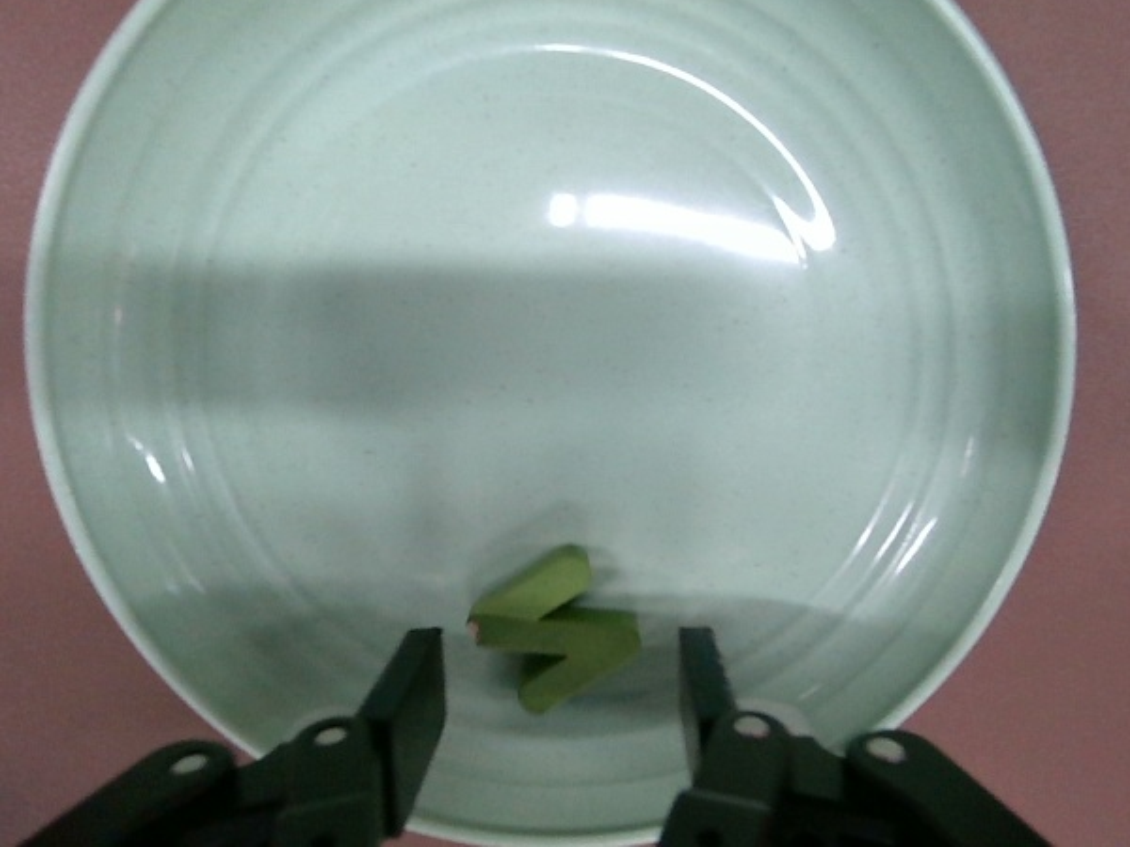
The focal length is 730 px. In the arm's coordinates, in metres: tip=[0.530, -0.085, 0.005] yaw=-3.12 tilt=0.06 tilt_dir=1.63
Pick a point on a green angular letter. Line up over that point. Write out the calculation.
Green angular letter: pixel (558, 627)
Spot straight below the gripper: (558, 663)
Gap right in the picture ≈ 0.000 m
Gap up in the picture ≈ 0.010 m
Picture right, in the arm's axes = (cos(yaw), sin(yaw)) = (cos(-3.12), sin(-3.12)) = (-1.000, -0.022)
Picture up, in the arm's axes = (-sin(yaw), cos(yaw)) = (0.022, -1.000)
Move = gap right × picture right + gap up × picture up = 0.000 × (-1.000, -0.022) + 0.010 × (0.022, -1.000) = (0.000, -0.010) m
Target = tip + move = (0.530, -0.085) + (0.000, -0.010) = (0.530, -0.095) m
Distance to move = √(0.000² + (-0.010)²) = 0.010 m
Lined up before the move (within 0.02 m)? 0.010 < 0.02, so yes
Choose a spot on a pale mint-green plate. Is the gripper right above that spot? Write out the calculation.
Pale mint-green plate: pixel (565, 320)
Spot straight below the gripper: (558, 663)
Gap right in the picture ≈ 0.004 m
Gap up in the picture ≈ 0.077 m
Picture right, in the arm's axes = (cos(yaw), sin(yaw)) = (cos(-3.12), sin(-3.12)) = (-1.000, -0.022)
Picture up, in the arm's axes = (-sin(yaw), cos(yaw)) = (0.022, -1.000)
Move = gap right × picture right + gap up × picture up = 0.004 × (-1.000, -0.022) + 0.077 × (0.022, -1.000) = (-0.002, -0.077) m
Target = tip + move = (0.530, -0.085) + (-0.002, -0.077) = (0.528, -0.162) m
Distance to move = √((-0.002)² + (-0.077)²) = 0.077 m
Lined up (within 0.02 m)? 0.077 ≥ 0.02, so no
